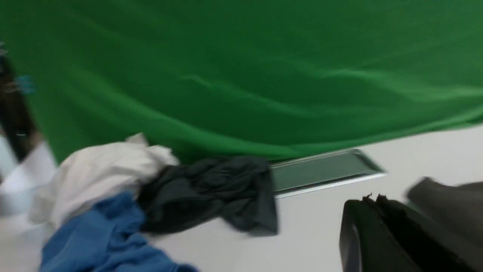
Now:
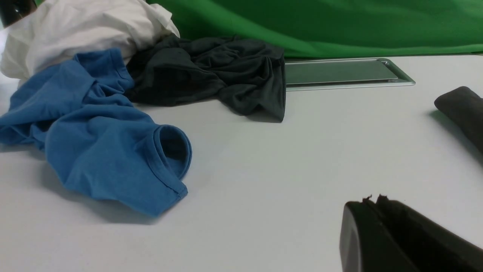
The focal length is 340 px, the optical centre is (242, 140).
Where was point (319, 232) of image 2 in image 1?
out of view
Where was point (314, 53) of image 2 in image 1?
[295, 154]
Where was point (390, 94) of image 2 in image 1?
[366, 188]
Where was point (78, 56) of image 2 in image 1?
[96, 204]
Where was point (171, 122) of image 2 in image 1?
[184, 252]
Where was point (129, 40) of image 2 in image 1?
[136, 180]
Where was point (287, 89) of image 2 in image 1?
[278, 196]
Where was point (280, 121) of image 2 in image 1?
[277, 233]
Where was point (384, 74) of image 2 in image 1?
[359, 168]
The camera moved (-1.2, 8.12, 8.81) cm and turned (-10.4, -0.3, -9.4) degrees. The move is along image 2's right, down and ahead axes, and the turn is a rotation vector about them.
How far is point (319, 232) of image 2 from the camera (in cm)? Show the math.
Match in image 1: out of view, so can't triangulate
Depth ≈ 30.9 cm
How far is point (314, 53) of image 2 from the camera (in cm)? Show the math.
Match in image 1: (295, 154)
Lens distortion: small
Corrected for the turn = (295, 154) rotated by (10.4, 0.3, 9.4) degrees = (299, 101)
Disparity in y = 101 − 53 = 48 px
Pixels from centre = 101 − 140 = -39 px
Depth = (focal length × move down − pixels from centre × move ahead) ÷ disparity = (340 × 8.12 − (-39) × 8.81) ÷ 48 = (2760.8 − (-343.59)) ÷ 48 = 3104.39 ÷ 48 = 64.7 cm
